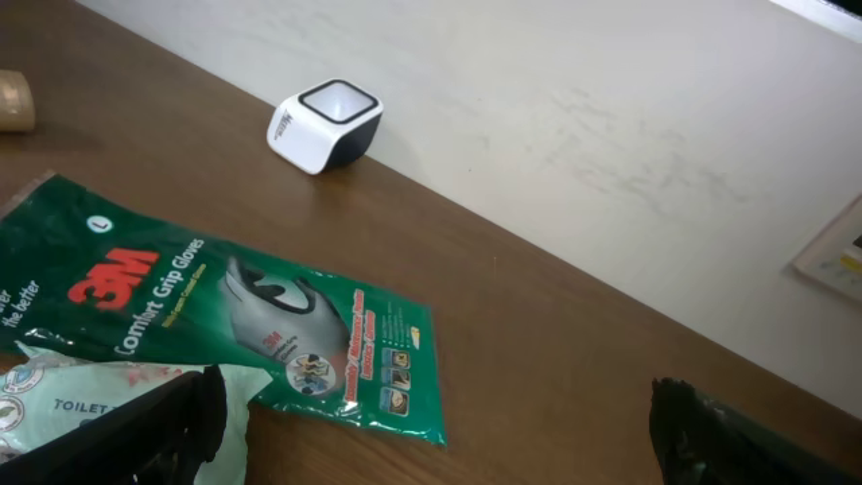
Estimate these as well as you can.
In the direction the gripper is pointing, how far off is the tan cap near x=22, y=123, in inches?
11.5
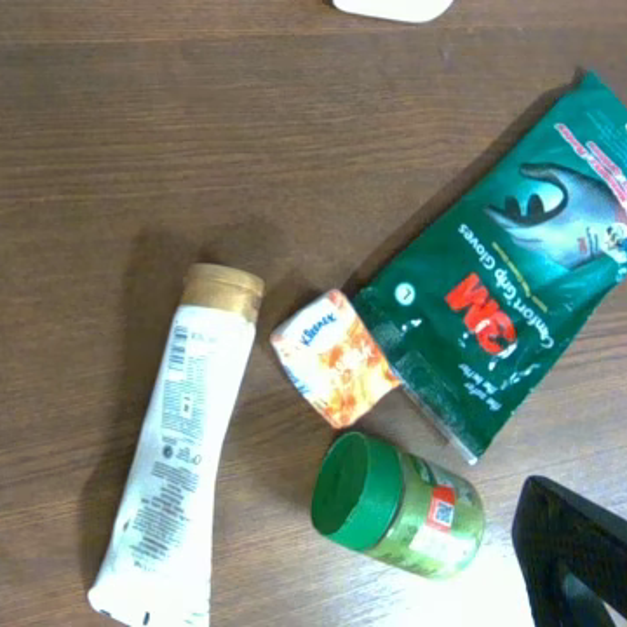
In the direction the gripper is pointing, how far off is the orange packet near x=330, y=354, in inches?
9.3
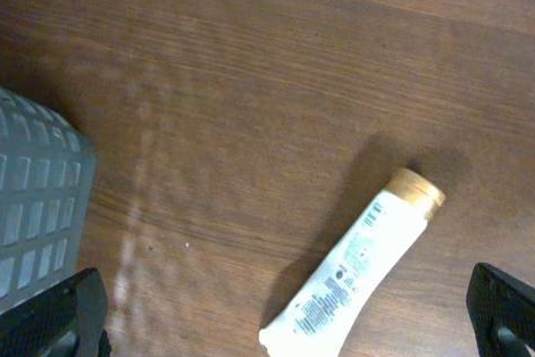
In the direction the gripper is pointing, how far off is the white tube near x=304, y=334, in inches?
5.7
